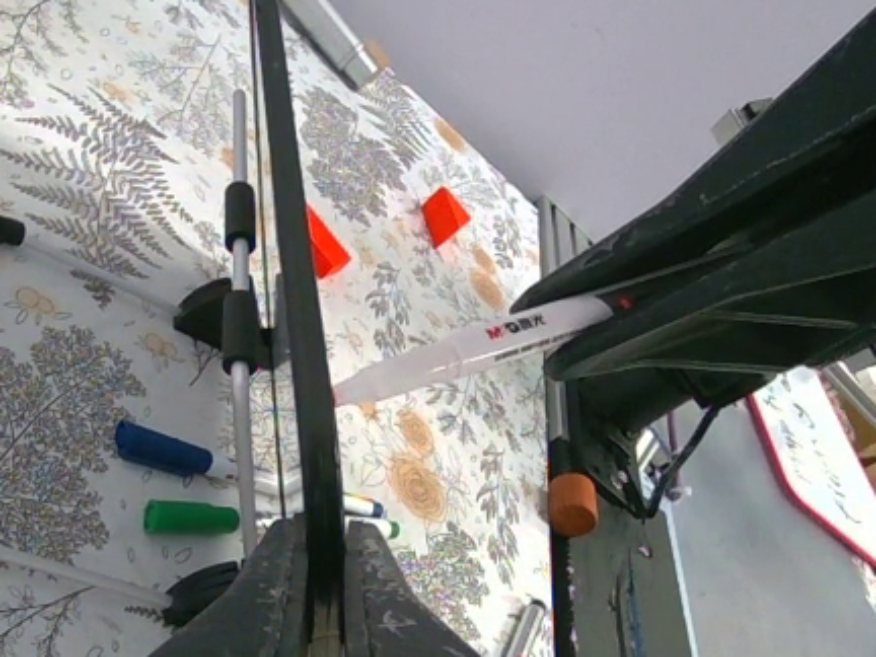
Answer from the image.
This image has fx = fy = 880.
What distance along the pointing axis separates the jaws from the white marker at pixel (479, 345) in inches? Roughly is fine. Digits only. 2
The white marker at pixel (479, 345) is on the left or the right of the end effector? right
